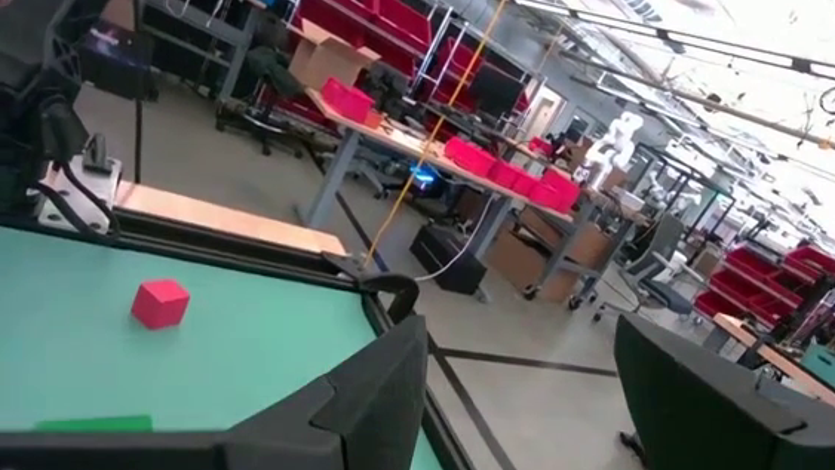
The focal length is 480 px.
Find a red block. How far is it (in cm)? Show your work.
Pixel: (162, 300)
Edge pixels: (148, 328), (172, 280)
Apparent size = sqrt((172 - 148)^2 + (328 - 280)^2) = 54 px
Physical size ≈ 4.3 cm
Distance from the camera = focal length * physical size / apparent size = 480 * 4.3 / 54 = 38.2 cm
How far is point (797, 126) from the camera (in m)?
4.220
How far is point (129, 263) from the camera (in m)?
0.443
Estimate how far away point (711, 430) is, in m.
0.070
